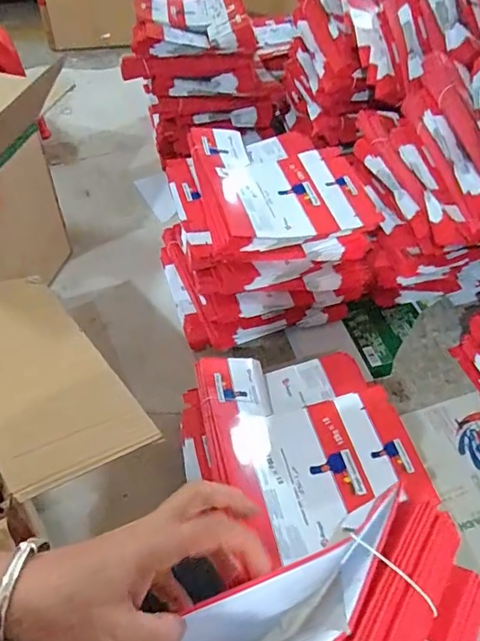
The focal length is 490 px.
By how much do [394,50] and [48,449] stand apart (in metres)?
1.189

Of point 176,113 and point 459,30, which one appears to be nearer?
point 459,30

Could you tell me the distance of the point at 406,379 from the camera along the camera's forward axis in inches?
41.36

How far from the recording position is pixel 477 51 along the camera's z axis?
3.341 feet

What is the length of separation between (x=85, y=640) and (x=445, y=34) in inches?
48.20

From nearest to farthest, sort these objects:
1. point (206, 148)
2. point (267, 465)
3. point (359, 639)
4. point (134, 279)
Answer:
point (359, 639) < point (267, 465) < point (206, 148) < point (134, 279)

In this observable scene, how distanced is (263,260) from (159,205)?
2.066ft

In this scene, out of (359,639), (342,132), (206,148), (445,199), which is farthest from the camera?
(342,132)

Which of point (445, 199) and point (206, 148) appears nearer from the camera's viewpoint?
point (445, 199)

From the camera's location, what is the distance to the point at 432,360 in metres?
1.091

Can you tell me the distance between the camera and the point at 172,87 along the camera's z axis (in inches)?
52.55

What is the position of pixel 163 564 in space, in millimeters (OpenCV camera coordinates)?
(-43, 135, 273)

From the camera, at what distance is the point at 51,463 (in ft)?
1.766

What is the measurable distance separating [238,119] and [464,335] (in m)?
0.866

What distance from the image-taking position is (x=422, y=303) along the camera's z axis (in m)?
1.202

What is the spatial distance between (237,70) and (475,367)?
3.222ft

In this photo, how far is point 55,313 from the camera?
0.746 metres

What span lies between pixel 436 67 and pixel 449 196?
0.808 feet

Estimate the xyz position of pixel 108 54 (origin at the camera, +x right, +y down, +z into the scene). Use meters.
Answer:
(-0.590, -1.193, 2.205)

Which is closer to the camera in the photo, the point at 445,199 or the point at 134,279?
the point at 445,199

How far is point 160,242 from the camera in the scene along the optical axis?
1232 millimetres

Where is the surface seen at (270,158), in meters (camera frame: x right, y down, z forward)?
(0.066, -0.355, 1.076)

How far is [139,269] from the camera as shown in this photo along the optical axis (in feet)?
4.026
